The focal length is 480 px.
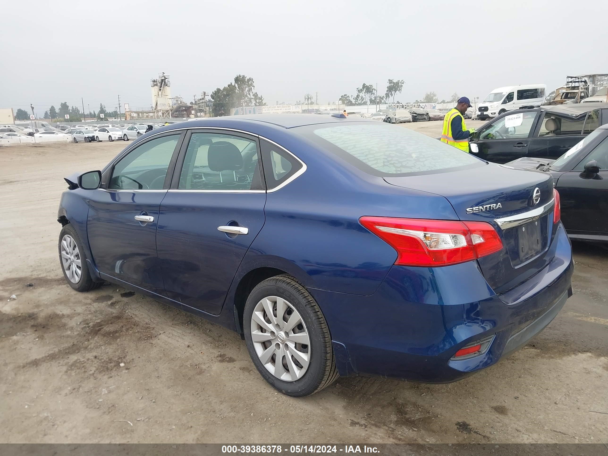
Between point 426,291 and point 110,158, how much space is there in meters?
25.3

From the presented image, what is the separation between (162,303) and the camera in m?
4.12

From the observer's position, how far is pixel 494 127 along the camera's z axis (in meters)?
8.52

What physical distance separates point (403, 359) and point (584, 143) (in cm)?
438

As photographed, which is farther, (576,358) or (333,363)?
(576,358)

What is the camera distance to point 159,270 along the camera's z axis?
364 cm

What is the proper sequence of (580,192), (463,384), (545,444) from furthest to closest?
(580,192) → (463,384) → (545,444)

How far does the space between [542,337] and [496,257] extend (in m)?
1.61

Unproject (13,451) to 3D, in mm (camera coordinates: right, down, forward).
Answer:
(-1531, 1176, 2553)

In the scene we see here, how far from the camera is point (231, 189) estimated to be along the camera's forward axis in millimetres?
3172

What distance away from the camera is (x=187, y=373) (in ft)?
10.8

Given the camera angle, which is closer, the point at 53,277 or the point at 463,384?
the point at 463,384

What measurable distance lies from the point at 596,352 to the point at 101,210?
13.1 feet

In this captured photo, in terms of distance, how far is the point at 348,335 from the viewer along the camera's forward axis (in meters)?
2.53

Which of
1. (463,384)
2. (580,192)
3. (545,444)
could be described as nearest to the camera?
(545,444)

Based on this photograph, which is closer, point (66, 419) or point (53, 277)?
point (66, 419)

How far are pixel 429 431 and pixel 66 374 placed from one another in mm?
2422

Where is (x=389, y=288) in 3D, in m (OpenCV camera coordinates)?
(0.41, 0.29, 2.34)

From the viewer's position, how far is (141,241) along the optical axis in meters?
3.76

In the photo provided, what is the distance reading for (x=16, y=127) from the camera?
221ft

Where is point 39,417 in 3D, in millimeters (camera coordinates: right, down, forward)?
(-1558, 1116, 2855)

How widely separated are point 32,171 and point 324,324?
1883 cm

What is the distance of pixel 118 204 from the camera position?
3994mm
